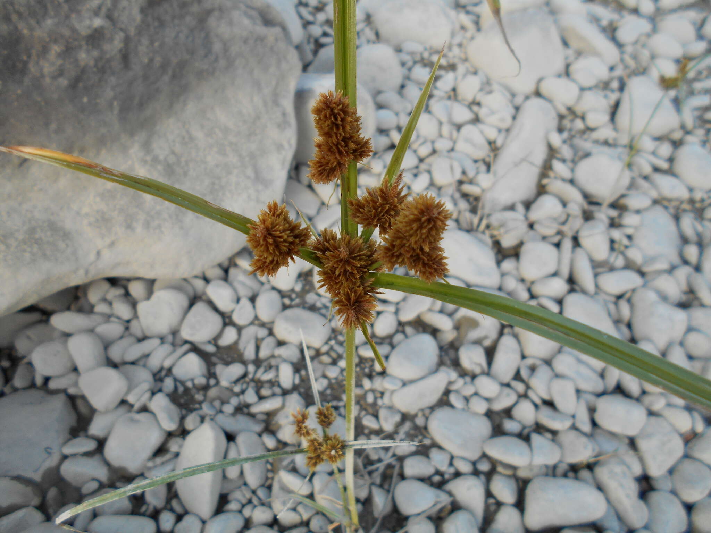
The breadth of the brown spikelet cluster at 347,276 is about 20 mm.
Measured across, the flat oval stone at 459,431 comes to 31 mm.
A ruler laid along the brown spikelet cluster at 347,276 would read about 34 mm.
